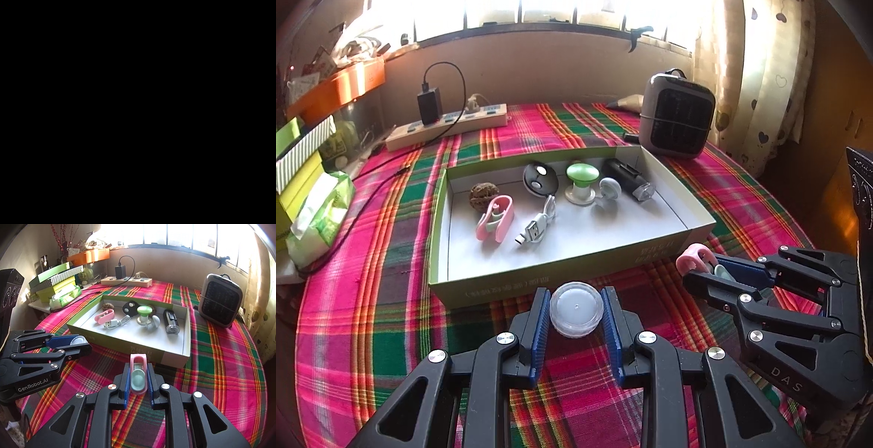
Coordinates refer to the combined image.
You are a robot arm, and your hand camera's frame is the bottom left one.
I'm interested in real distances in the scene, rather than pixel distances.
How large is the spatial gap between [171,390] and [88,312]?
256 mm

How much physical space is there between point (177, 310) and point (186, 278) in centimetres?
39.6

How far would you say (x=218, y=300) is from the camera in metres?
0.196

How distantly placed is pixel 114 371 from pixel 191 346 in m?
0.149

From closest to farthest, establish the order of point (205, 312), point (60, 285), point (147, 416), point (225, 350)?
1. point (147, 416)
2. point (225, 350)
3. point (205, 312)
4. point (60, 285)

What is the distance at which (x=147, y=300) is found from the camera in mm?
251

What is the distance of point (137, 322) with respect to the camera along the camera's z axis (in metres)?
0.239

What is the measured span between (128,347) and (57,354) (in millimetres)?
104

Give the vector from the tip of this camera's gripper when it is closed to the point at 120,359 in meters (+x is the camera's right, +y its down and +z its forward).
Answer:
(-0.029, -0.004, 0.047)

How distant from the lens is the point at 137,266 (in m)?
0.534

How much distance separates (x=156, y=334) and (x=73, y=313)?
265mm

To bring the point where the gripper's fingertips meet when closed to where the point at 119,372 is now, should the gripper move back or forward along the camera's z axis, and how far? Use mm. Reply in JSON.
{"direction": "forward", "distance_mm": 30}

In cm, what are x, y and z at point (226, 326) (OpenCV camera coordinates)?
(24.4, -3.6, 21.5)

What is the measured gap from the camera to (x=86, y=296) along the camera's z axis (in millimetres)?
366

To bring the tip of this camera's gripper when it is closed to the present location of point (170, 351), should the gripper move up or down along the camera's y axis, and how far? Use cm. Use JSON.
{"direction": "up", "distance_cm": 2.0}

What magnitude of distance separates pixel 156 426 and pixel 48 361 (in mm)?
147

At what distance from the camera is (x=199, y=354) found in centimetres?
17.7

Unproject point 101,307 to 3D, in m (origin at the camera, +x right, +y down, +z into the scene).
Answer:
(-0.106, -0.096, 0.296)

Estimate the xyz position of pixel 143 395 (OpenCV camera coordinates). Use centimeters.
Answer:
(0.8, 7.8, 13.3)

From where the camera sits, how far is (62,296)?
314 millimetres

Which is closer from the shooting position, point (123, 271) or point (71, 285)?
point (71, 285)

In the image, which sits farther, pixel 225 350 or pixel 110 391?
pixel 225 350

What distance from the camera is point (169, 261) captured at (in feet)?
1.459

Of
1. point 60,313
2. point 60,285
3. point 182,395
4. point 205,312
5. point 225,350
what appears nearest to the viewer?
point 182,395

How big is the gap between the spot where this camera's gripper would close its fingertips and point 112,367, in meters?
0.054

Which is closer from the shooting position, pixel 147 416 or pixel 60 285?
pixel 147 416

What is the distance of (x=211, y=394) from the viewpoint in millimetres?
121
